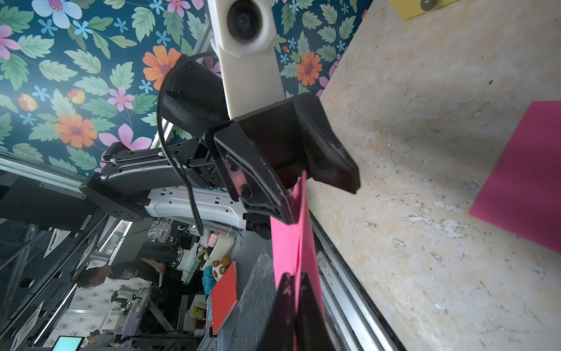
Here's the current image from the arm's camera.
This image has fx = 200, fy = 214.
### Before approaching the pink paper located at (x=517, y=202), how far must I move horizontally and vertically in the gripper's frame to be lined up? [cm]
24.3 right and 3.5 down

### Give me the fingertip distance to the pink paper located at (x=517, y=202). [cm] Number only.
27.0

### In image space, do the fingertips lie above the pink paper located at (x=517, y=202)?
no

